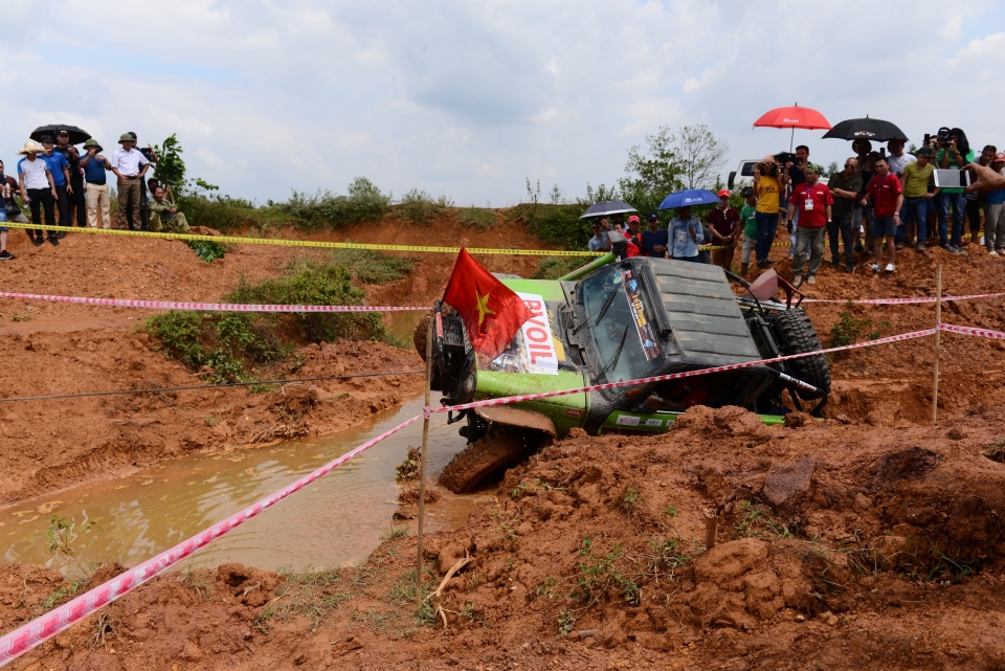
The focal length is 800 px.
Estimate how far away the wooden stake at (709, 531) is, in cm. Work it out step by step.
Edges: (709, 508), (712, 548)
True size ~ 19.4 cm
Size in pixels = sqrt((712 - 709)**2 + (548 - 508)**2) = 40 px
Distance from the camera = focal length * true size / size in pixels = 800 * 19.4 / 40 = 388.0 cm
